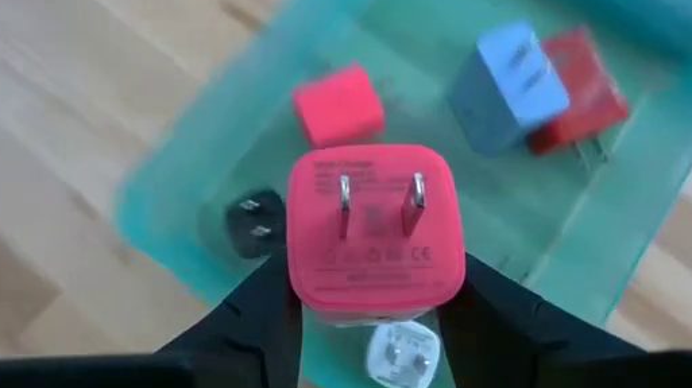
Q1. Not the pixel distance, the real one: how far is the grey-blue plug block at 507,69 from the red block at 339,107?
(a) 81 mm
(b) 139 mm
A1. a

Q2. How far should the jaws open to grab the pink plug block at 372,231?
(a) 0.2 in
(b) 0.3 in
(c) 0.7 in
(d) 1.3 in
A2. d

